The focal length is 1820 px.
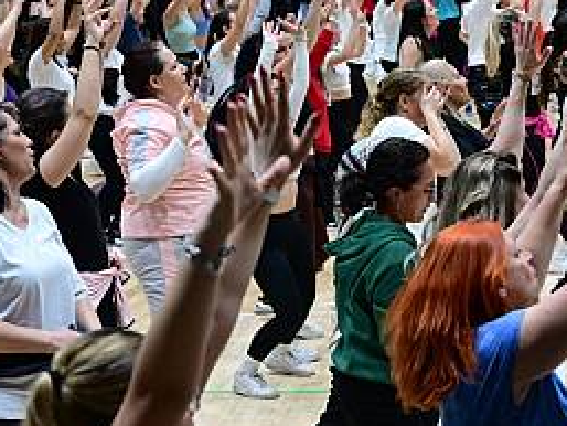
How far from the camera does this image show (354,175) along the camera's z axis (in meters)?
5.43

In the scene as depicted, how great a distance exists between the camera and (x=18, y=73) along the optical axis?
11094mm

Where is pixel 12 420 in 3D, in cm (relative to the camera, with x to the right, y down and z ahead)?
(-70, 54, 476)

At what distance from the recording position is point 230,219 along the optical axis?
2554 mm

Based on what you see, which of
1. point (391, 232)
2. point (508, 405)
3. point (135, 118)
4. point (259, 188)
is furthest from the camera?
point (135, 118)

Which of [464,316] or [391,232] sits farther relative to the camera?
[391,232]

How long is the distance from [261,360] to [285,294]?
1.67 feet

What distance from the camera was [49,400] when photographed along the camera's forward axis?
282 centimetres

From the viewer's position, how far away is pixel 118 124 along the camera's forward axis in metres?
6.93

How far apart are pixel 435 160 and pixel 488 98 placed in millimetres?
6526

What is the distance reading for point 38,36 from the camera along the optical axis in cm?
1007

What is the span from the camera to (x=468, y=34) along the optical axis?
13.6m

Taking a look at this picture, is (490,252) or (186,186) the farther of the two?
(186,186)

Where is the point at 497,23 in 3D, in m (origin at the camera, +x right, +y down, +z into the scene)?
(1.25, -1.11, 10.60)

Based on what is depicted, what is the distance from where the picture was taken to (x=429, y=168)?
17.2ft

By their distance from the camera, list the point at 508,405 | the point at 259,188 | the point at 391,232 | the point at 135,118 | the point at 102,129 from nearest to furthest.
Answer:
the point at 259,188 < the point at 508,405 < the point at 391,232 < the point at 135,118 < the point at 102,129

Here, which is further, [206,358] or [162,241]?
[162,241]

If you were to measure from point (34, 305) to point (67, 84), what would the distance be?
4.94 m

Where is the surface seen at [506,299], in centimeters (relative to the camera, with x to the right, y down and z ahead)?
(45, 17, 367)

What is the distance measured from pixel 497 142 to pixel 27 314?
156 centimetres

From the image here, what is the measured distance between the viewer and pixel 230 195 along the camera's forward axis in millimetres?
2568

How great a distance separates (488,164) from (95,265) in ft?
6.25

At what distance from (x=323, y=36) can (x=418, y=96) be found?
333 centimetres
